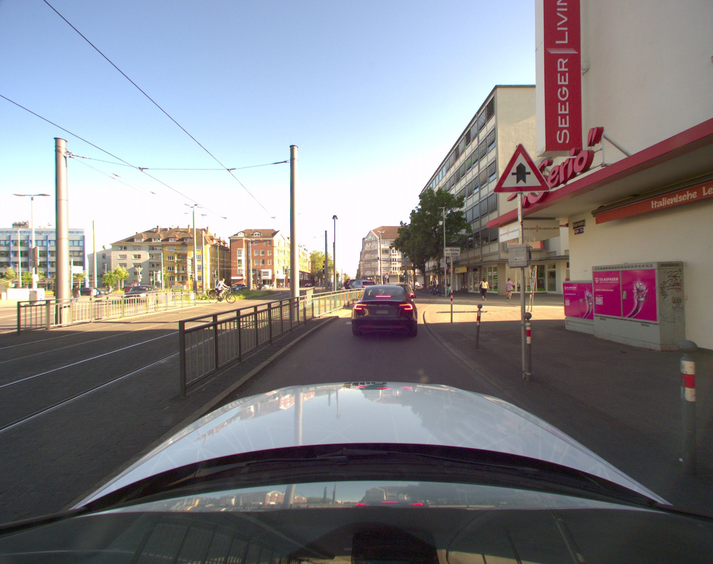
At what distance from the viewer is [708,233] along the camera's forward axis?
4.81 meters

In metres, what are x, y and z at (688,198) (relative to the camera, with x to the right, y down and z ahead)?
(5.86, -1.45, 4.77)

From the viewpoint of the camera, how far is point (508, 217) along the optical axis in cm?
821

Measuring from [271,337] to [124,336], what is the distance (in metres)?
4.67

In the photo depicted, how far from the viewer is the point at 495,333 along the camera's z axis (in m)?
7.31

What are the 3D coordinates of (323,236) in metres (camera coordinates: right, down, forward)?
(-3.74, -4.30, 26.19)

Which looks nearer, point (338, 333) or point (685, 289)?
point (685, 289)

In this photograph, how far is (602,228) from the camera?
6.89 meters

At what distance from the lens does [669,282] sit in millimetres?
5218

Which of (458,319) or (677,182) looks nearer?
(677,182)

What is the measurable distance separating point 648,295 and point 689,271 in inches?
28.8

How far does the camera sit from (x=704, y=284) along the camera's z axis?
4.87 metres

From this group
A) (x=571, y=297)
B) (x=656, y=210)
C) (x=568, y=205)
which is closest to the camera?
(x=656, y=210)

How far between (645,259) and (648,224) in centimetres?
74

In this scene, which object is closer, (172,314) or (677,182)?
(677,182)

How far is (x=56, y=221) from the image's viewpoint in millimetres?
9184

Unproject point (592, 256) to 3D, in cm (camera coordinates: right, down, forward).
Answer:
(622, -62, 717)

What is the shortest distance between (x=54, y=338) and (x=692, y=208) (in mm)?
15451

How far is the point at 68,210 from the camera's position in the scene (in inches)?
370

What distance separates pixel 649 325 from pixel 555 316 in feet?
18.2

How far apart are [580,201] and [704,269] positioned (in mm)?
2591

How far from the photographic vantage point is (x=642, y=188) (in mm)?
5572

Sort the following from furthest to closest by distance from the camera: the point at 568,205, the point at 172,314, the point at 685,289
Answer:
the point at 172,314
the point at 568,205
the point at 685,289
